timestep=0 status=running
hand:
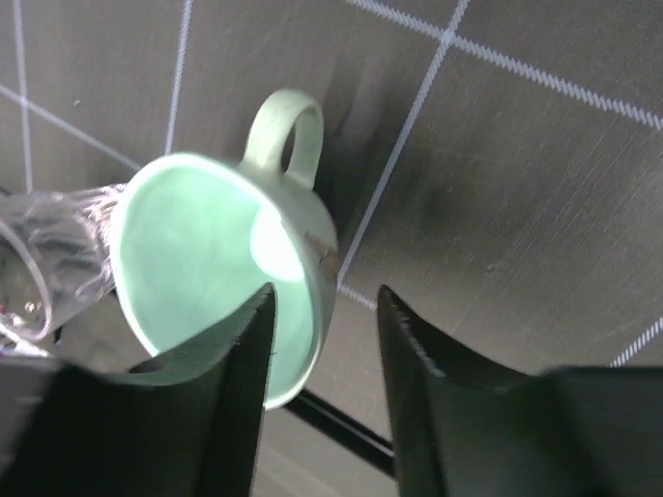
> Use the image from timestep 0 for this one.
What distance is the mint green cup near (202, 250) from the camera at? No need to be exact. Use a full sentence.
The scene depth at the mint green cup near (202, 250) is 17 centimetres.
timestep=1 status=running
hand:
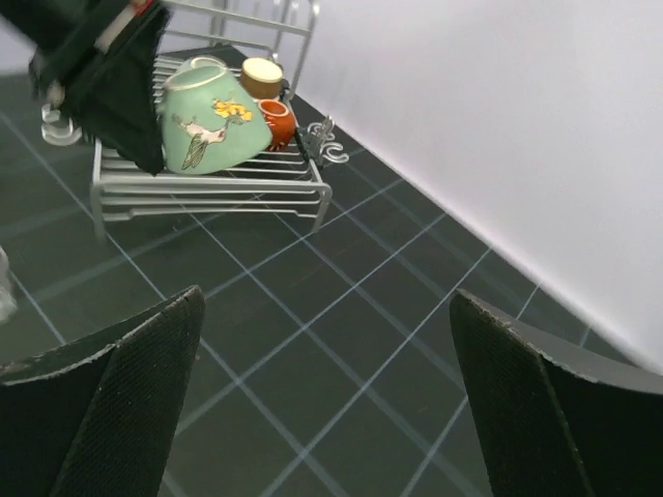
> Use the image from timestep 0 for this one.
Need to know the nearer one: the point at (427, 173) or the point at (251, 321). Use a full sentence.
Between the point at (427, 173) and the point at (251, 321), the lens is nearest to the point at (251, 321).
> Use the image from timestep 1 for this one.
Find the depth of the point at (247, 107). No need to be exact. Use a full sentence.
The camera sees the point at (247, 107) at a depth of 32 centimetres.
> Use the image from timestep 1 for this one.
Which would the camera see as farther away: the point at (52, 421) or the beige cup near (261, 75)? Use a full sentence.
In terms of distance to the camera, between the point at (52, 421) and the beige cup near (261, 75) the larger belongs to the beige cup near (261, 75).
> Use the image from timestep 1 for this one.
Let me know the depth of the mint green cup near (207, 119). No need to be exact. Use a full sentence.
The mint green cup near (207, 119) has a depth from the camera of 31 centimetres.
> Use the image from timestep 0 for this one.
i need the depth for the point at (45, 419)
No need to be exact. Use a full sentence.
Looking through the camera, the point at (45, 419) is about 4 centimetres away.
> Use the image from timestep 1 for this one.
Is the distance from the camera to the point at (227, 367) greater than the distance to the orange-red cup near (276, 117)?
no
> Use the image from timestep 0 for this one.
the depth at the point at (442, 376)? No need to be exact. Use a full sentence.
The estimated depth of the point at (442, 376) from the camera is 7 centimetres.
